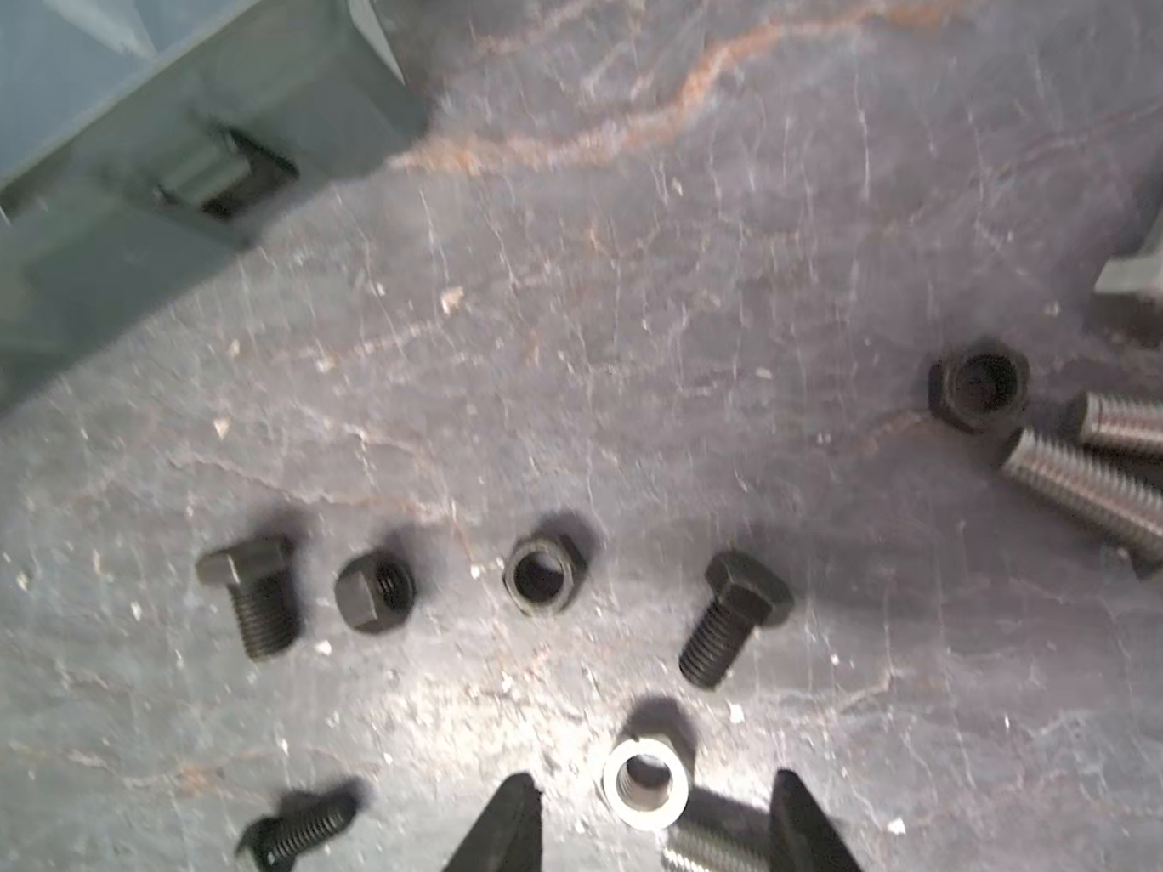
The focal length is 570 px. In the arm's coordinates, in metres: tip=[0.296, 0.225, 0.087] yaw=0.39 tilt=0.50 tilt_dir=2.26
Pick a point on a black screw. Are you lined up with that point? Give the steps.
Black screw: at (246, 568)
Where the gripper would land: (685, 687)
Gap right in the image: about -0.128 m
Gap up in the image: about 0.030 m
Image right, in the arm's axes = (cos(yaw), sin(yaw)) = (cos(0.39), sin(0.39)) = (0.925, 0.380)
Image up, in the arm's axes = (-sin(yaw), cos(yaw)) = (-0.380, 0.925)
Move = gap right * image right + gap up * image up = -0.128 * (0.925, 0.380) + 0.030 * (-0.380, 0.925) = (-0.130, -0.021) m
New position = tip + move = (0.296, 0.225) + (-0.130, -0.021) = (0.166, 0.204) m
Length of the move = sqrt((-0.130)^2 + (-0.021)^2) = 0.132 m
Lined up (within 0.02 m)? 0.132 >= 0.02, so no
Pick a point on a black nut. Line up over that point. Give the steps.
Black nut: at (983, 376)
Where the gripper would land: (685, 687)
Gap right in the image: about 0.078 m
Gap up in the image: about 0.078 m
Image right, in the arm's axes = (cos(yaw), sin(yaw)) = (cos(0.39), sin(0.39)) = (0.925, 0.380)
Image up, in the arm's axes = (-sin(yaw), cos(yaw)) = (-0.380, 0.925)
Move = gap right * image right + gap up * image up = 0.078 * (0.925, 0.380) + 0.078 * (-0.380, 0.925) = (0.043, 0.102) m
New position = tip + move = (0.296, 0.225) + (0.043, 0.102) = (0.339, 0.327) m
Length of the move = sqrt(0.043^2 + 0.102^2) = 0.111 m
Lined up before the move (within 0.02 m)? 0.111 >= 0.02, so no
